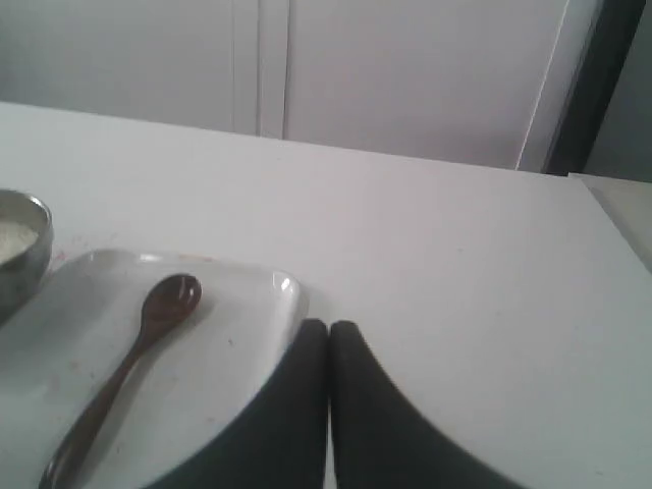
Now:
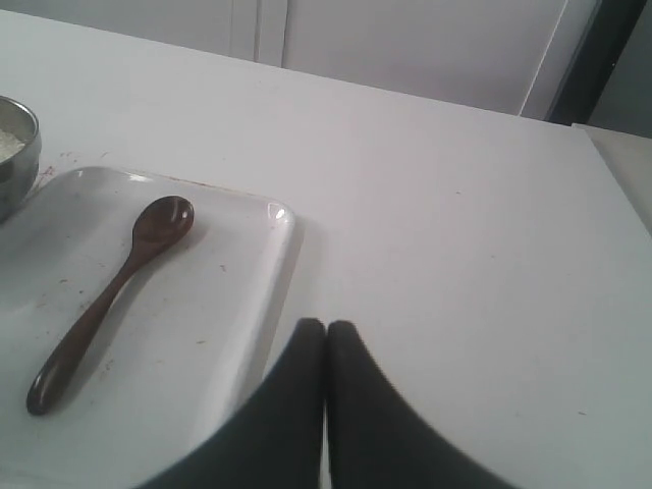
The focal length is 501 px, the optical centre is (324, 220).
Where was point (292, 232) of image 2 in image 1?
[298, 302]
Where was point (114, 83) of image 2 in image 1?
[124, 166]
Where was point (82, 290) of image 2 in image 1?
[92, 374]
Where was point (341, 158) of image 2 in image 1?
[343, 223]
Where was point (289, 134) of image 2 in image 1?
[292, 204]
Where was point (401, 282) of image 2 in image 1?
[408, 345]
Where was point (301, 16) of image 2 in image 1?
[298, 91]
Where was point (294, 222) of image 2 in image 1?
[300, 291]
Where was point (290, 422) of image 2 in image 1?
on the gripper
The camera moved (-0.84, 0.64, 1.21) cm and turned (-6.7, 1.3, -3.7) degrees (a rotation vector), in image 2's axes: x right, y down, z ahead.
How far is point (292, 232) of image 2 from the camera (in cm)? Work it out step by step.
In image 1: (298, 302)
Lens distortion: small
Without the rotation = (298, 302) rotated by (6.7, -1.3, 3.7) degrees = (284, 241)
Parallax in y = 241 - 232 = 9 px, too small to triangulate
Estimated depth ≈ 41.8 cm
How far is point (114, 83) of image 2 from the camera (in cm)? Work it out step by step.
In image 1: (124, 166)
Lens distortion: small
Without the rotation = (124, 166) rotated by (6.7, -1.3, 3.7) degrees = (112, 91)
Parallax in y = 91 - 83 = 8 px, too small to triangulate
Estimated depth ≈ 60.8 cm
